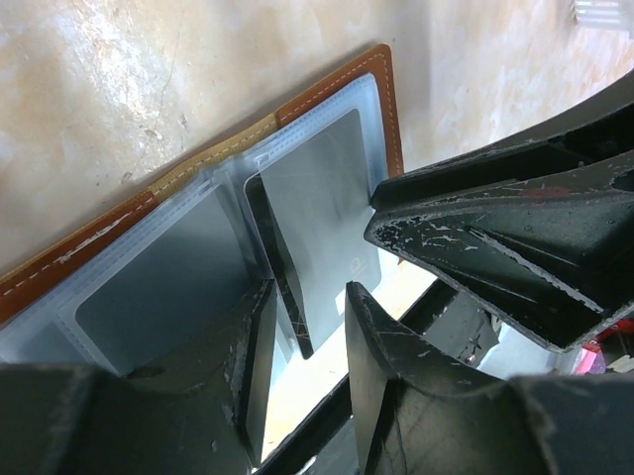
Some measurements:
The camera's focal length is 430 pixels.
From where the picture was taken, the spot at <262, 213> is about 13.5 centimeters away.
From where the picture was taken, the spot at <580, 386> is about 3.3 centimeters away.
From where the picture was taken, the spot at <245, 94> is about 12.5 centimeters away.
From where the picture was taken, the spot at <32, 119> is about 8.9 centimeters away.
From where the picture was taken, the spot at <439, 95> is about 20.0 centimeters away.
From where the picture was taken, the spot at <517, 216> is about 13.6 centimeters away.
